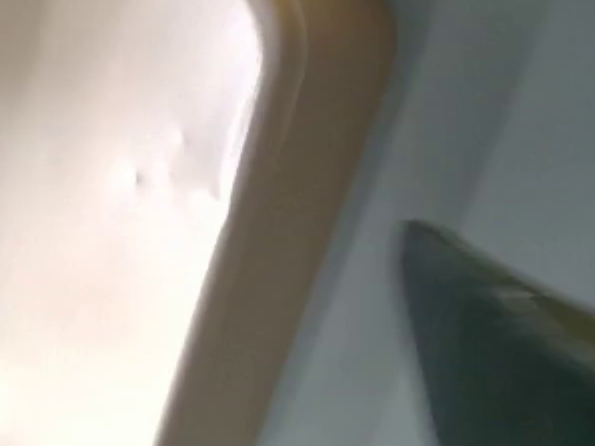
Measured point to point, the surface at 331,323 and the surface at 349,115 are 3 in apart.
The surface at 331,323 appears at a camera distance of 10 in.
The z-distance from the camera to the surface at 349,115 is 9 in.
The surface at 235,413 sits 10 in from the camera.
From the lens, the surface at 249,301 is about 9 in away.
